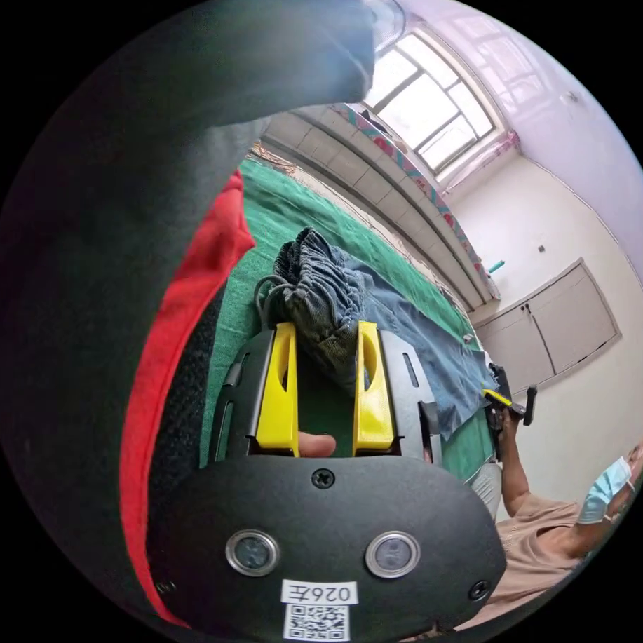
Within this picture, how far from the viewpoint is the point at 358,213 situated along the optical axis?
74.3cm

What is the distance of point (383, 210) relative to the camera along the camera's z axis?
1.454m

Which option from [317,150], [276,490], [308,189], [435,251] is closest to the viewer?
[276,490]

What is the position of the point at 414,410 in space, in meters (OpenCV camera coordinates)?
(0.038, 0.036, 0.069)

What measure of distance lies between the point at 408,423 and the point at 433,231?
6.636ft

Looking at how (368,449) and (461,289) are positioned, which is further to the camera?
(461,289)

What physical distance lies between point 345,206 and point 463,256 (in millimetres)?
1859

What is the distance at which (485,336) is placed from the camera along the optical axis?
239.9cm

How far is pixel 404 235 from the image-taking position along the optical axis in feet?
5.417

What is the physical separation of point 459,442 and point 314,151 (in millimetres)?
1697

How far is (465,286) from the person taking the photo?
220.4cm

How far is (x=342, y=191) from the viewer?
1.317 meters

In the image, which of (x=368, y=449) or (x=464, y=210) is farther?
(x=464, y=210)

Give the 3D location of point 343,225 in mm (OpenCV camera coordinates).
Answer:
(63, -281, 537)

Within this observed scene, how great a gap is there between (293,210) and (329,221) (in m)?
0.111

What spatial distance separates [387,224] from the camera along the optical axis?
1.556 meters

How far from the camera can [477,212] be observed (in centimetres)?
268.5

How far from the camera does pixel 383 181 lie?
1231 millimetres

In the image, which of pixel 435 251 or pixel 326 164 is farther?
pixel 435 251

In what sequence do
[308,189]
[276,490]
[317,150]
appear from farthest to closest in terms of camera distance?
[317,150] > [308,189] > [276,490]

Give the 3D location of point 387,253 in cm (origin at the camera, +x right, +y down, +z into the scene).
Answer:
(22.2, -23.3, 62.7)

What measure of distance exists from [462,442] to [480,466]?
0.745ft

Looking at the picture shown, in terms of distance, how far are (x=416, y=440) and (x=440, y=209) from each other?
1925mm
